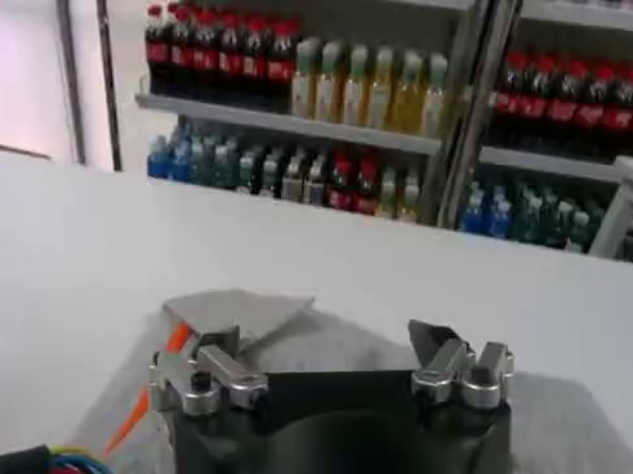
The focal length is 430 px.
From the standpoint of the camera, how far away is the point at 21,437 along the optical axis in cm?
21.0

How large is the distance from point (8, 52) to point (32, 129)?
1.132ft

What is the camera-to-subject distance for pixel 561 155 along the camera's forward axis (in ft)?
3.68

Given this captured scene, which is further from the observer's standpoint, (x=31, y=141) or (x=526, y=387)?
(x=31, y=141)

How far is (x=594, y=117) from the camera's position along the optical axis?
1.09 metres

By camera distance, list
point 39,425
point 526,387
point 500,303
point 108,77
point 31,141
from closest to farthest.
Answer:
1. point 39,425
2. point 526,387
3. point 500,303
4. point 108,77
5. point 31,141

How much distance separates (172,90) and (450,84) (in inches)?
31.00

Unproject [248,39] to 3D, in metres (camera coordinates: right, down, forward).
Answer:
(-0.186, -0.537, 1.166)

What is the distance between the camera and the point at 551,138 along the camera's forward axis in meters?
1.15

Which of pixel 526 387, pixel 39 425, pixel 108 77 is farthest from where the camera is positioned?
pixel 108 77

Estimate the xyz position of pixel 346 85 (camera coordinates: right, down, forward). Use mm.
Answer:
(80, -410, 1163)

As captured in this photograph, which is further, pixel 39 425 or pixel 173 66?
pixel 173 66

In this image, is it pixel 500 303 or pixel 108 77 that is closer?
pixel 500 303

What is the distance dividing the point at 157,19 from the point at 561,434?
1.33 m

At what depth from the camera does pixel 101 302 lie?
1.010ft

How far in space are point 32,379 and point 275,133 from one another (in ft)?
4.23

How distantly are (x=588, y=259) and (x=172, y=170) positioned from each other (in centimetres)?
116.2

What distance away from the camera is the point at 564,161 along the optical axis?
1106mm

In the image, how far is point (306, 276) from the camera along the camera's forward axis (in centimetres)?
37.1

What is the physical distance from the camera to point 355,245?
0.43 metres

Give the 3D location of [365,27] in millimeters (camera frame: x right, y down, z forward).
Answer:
(158, -677, 1386)

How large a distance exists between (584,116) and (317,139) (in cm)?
77.0

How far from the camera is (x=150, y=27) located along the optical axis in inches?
47.65
